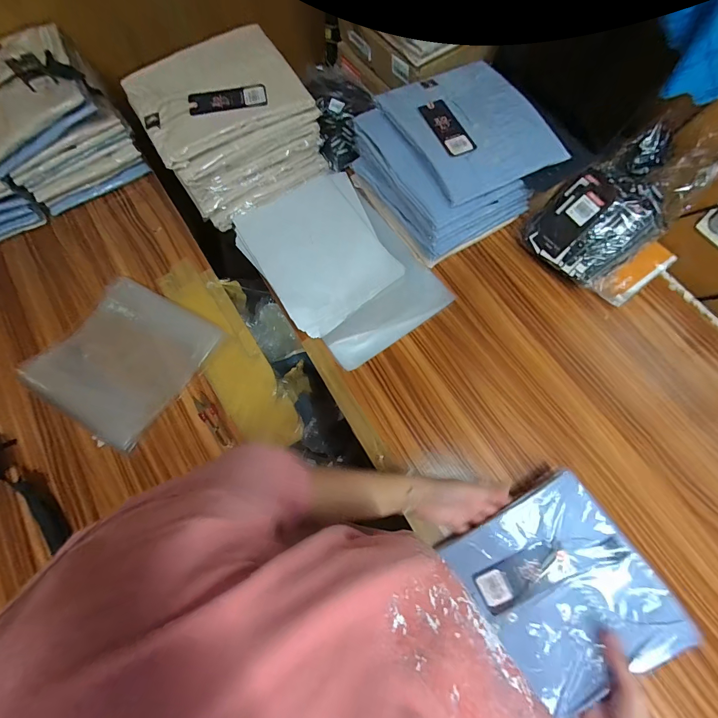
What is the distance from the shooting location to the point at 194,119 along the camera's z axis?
554mm

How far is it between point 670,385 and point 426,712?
2.056 feet

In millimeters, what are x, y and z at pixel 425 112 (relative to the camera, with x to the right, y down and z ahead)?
(106, -397, 567)

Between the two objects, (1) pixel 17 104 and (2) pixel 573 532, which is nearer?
(2) pixel 573 532

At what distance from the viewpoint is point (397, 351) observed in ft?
1.959

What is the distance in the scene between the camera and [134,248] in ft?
2.286

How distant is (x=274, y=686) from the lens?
129mm

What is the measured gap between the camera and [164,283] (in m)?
0.666

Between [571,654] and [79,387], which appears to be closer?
[571,654]

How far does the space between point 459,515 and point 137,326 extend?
0.617 metres

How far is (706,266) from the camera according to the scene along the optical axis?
0.582m

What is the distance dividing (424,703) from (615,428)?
20.67 inches

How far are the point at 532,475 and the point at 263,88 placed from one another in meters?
0.729

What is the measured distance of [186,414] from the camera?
1.877 ft

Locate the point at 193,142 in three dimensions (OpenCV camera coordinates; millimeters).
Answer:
(-258, -337, 549)

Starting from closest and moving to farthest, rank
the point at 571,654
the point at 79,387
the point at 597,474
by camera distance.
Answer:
1. the point at 571,654
2. the point at 597,474
3. the point at 79,387

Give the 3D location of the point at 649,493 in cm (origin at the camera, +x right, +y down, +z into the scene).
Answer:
(41.7, 19.3, 50.5)

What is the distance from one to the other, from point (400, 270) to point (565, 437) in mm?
381

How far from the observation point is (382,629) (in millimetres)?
184

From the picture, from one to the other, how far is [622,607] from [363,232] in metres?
0.661

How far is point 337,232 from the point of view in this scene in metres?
0.664

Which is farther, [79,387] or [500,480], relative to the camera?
[79,387]

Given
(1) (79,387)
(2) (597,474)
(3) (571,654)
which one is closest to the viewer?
(3) (571,654)
